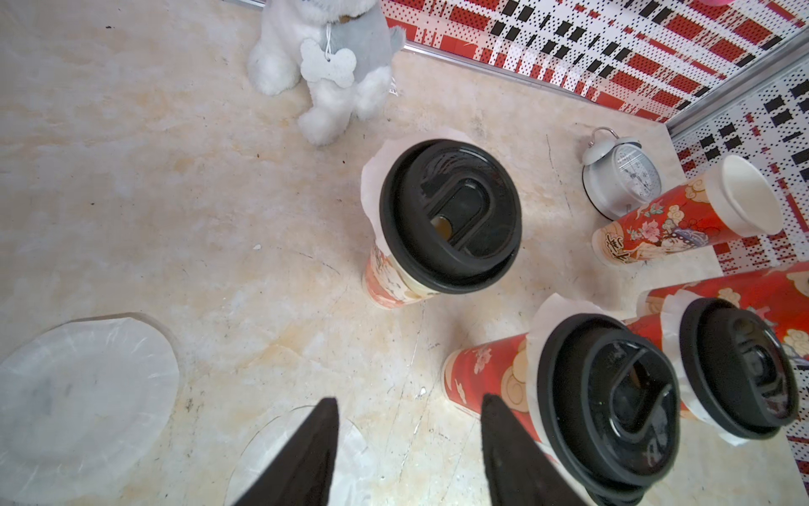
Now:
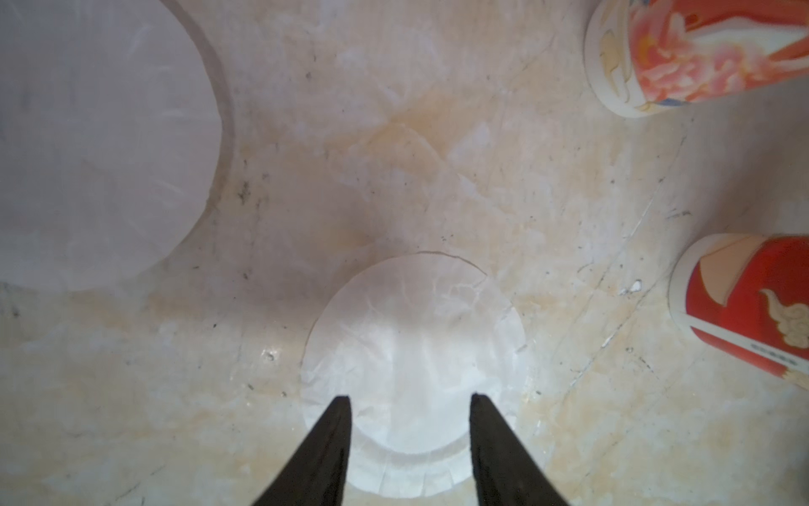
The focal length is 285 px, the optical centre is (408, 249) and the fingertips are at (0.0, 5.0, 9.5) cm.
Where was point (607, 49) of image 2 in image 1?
[368, 289]
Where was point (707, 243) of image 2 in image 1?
[453, 356]
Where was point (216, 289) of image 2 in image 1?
[169, 469]
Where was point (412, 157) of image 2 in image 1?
[284, 359]
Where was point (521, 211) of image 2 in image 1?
[348, 369]
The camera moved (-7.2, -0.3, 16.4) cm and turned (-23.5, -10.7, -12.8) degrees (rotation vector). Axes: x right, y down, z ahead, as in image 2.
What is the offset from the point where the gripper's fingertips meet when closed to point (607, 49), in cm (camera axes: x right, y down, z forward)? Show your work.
Same point in image 1: (368, 289)
Lens distortion: small
Corrected for the turn = (368, 289) rotated by (23.5, 10.7, 12.8) degrees = (427, 167)
Shift in x = 427 - 607 = -180 px
Pixels from centre = 427 - 408 = 19 px
Depth = (focal length * move right - pixels from centre * move ahead) / shift = (285 * (-7.2) - 19 * 16.4) / (-180) = (-2052 - 311.6) / (-180) = -2363.6 / (-180) = 13.1 cm
Right of the camera: about 9.2 cm
Down from the camera: about -8.7 cm
Offset = (right, down, depth) - fingertips = (9.2, -8.7, 13.1) - (0.0, 5.0, 9.5) = (9.2, -13.7, 3.6) cm
Between the fingers? no
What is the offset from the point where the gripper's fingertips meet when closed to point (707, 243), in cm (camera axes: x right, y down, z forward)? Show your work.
Same point in image 1: (453, 356)
Lens distortion: small
Corrected for the turn = (453, 356) rotated by (23.5, 10.7, 12.8) degrees = (493, 250)
Shift in x = 493 - 707 = -214 px
Pixels from centre = 493 - 408 = 85 px
Depth = (focal length * move right - pixels from centre * move ahead) / shift = (285 * (-7.2) - 85 * 16.4) / (-214) = (-2052 - 1394) / (-214) = -3446 / (-214) = 16.1 cm
Right of the camera = (x - centre x) * depth / focal length = (707 - 408) * 16.1 / 285 = 16.9 cm
Down from the camera = (y - centre y) * depth / focal length = (243 - 249) * 16.1 / 285 = -0.3 cm
Offset = (right, down, depth) - fingertips = (16.9, -0.3, 16.1) - (0.0, 5.0, 9.5) = (16.9, -5.3, 6.6) cm
Between the fingers? no
